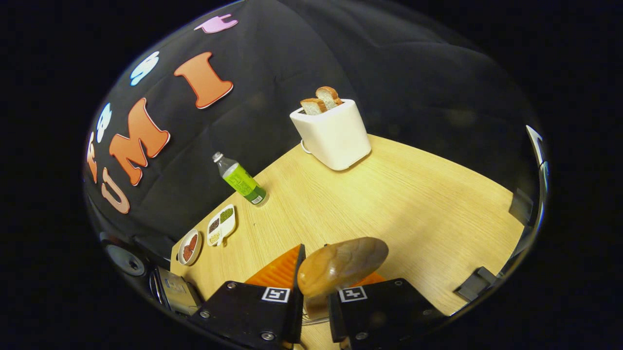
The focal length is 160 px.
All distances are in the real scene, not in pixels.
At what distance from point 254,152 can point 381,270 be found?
583mm

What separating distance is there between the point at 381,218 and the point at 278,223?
228 millimetres

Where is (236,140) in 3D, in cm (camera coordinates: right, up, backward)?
(-28.7, 16.2, -52.3)

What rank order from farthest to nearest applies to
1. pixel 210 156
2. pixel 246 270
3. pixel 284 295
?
pixel 210 156, pixel 246 270, pixel 284 295

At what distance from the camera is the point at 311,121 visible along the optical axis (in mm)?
289

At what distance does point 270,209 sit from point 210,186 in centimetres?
35.9

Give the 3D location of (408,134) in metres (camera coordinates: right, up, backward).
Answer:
(0.413, 0.215, -0.560)

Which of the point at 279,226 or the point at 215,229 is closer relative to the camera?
the point at 279,226

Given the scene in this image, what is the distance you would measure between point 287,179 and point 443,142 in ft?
2.008

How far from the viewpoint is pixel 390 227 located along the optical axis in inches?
8.64

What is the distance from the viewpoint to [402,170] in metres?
0.289

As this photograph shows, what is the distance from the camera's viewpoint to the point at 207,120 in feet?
1.432

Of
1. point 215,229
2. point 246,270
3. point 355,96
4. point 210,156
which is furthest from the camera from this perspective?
point 355,96

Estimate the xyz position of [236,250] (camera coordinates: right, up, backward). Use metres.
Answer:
(-0.197, -0.213, -0.331)

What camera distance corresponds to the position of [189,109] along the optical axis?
378 mm

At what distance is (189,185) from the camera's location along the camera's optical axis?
504mm

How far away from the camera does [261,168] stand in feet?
2.021

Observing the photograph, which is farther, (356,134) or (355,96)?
(355,96)

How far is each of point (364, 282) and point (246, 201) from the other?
0.480m

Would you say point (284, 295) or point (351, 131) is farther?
point (351, 131)

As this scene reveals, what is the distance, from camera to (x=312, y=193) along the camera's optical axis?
1.209 ft

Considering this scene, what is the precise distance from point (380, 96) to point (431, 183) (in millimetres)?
492

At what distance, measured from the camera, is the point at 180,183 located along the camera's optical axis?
0.481 m
